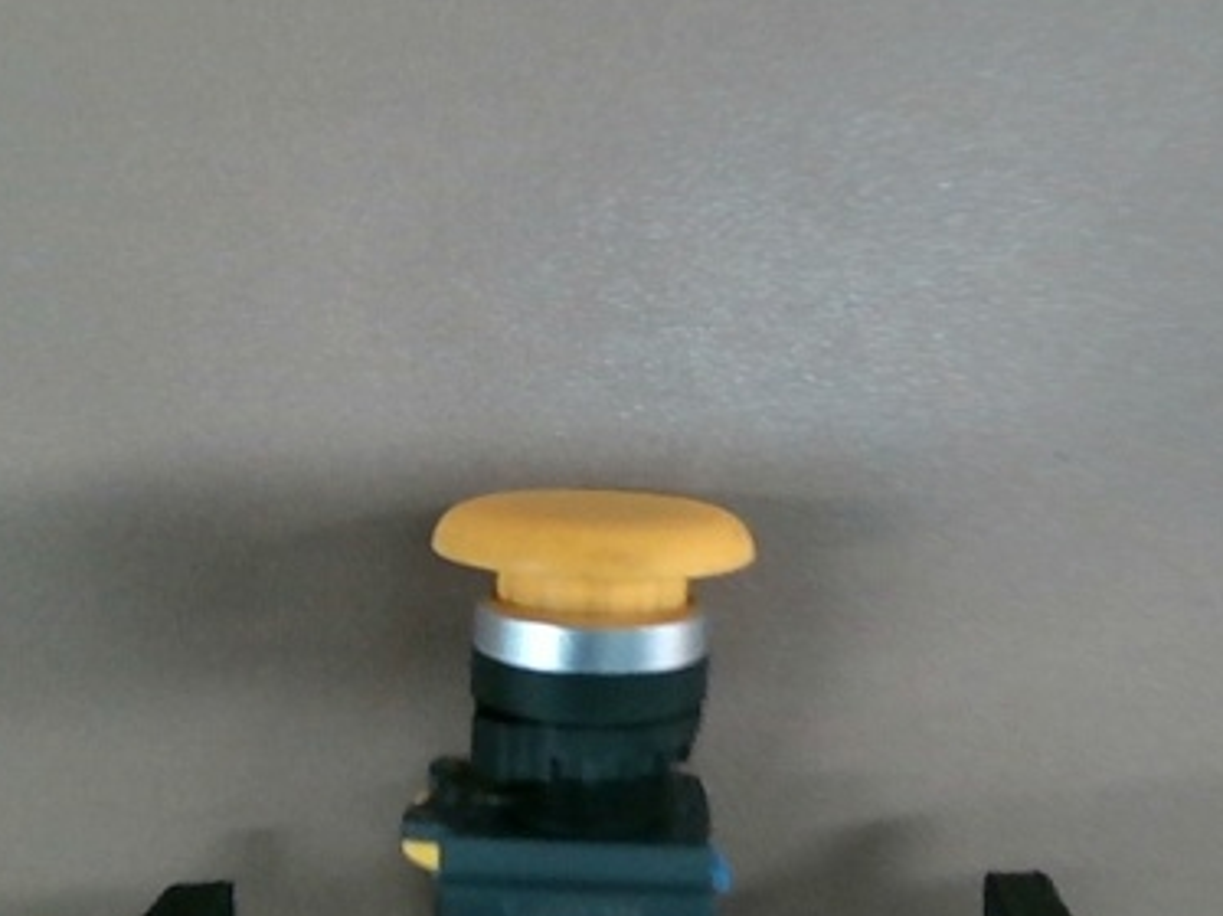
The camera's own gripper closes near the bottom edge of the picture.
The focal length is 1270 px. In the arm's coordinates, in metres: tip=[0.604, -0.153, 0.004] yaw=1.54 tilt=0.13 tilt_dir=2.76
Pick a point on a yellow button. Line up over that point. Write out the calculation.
Yellow button: at (573, 551)
Spot straight below the gripper: (611, 901)
Gap right in the image ≈ -0.003 m
Gap up in the image ≈ 0.046 m
Image right, in the arm's axes = (cos(yaw), sin(yaw)) = (cos(1.54), sin(1.54)) = (0.031, 1.000)
Image up, in the arm's axes = (-sin(yaw), cos(yaw)) = (-1.000, 0.031)
Move = gap right × image right + gap up × image up = -0.003 × (0.031, 1.000) + 0.046 × (-1.000, 0.031) = (-0.046, -0.002) m
New position = tip + move = (0.604, -0.153) + (-0.046, -0.002) = (0.558, -0.155) m
Distance to move = √((-0.046)² + (-0.002)²) = 0.046 m
Already lined up (within 0.02 m)? 0.046 ≥ 0.02, so no
